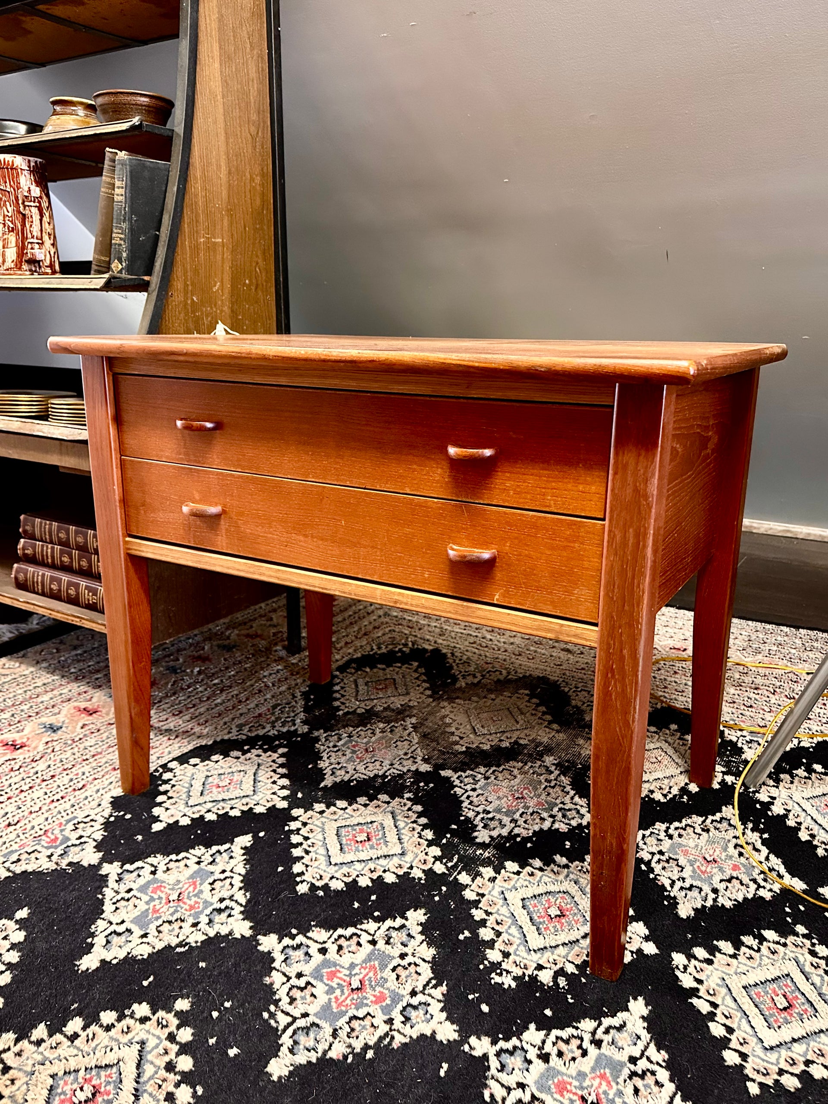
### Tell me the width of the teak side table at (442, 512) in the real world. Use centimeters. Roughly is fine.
About 72 centimeters

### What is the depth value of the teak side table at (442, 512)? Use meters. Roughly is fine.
About 1.24 meters

